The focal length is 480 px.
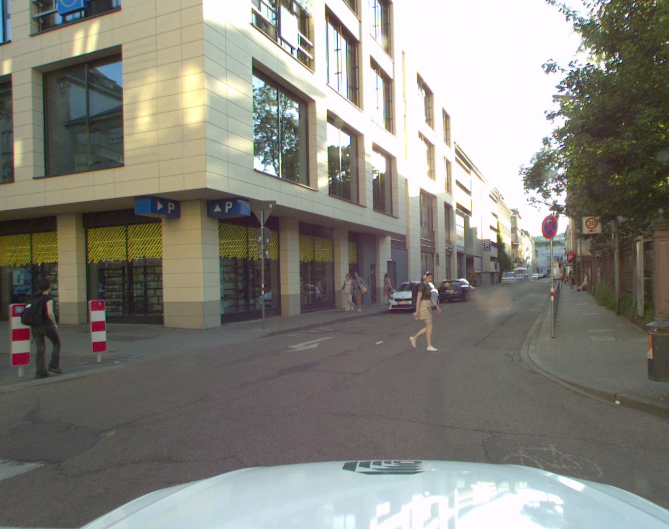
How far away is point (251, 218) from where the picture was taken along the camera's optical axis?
48.8 ft

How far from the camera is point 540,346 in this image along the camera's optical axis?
10708mm

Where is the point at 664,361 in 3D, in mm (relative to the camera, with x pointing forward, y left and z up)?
(5535, -4040, -1169)

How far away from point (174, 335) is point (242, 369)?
5891 millimetres

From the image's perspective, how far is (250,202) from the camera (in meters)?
14.8

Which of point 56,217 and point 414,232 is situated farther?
point 414,232

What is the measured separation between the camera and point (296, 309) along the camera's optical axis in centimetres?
1929

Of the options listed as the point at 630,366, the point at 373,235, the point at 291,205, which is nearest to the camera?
the point at 630,366

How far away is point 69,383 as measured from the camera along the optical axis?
28.2 feet

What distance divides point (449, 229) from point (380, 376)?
4064cm

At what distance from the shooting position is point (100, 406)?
6678 millimetres

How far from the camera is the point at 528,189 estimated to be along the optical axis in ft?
130

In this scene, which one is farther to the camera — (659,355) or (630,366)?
(630,366)

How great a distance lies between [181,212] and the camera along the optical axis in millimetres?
14913

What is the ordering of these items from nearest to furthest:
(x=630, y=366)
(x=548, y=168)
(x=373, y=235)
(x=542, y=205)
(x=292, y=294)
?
(x=630, y=366) < (x=548, y=168) < (x=292, y=294) < (x=373, y=235) < (x=542, y=205)

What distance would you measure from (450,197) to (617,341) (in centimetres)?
3551

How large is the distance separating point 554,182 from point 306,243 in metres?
30.0

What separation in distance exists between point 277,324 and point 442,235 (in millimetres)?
27633

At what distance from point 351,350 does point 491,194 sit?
67577 millimetres

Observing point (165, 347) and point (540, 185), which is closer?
point (165, 347)

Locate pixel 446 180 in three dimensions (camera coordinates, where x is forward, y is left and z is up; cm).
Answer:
(4713, -1121, 816)

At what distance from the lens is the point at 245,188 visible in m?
14.3

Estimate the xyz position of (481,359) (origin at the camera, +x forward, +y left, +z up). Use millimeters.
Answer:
(9490, -2993, -1886)
